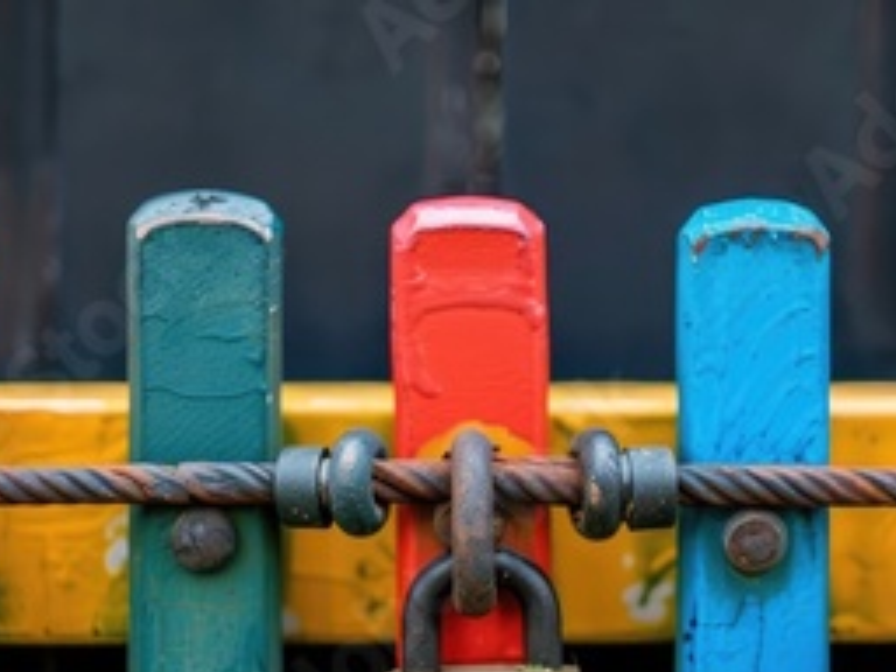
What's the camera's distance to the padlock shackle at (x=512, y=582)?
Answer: I'd say 857 millimetres.
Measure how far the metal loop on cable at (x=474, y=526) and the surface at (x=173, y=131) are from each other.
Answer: Best guess: 263 millimetres.
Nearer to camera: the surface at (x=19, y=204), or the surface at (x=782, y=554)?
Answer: The surface at (x=782, y=554), by the look of it.
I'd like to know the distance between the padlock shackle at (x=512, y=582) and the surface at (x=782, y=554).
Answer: The distance is about 74 millimetres.
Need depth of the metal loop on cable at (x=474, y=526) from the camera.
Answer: The metal loop on cable at (x=474, y=526) sits about 835 millimetres away.
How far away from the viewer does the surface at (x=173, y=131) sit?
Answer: It's roughly 1045 millimetres from the lens.
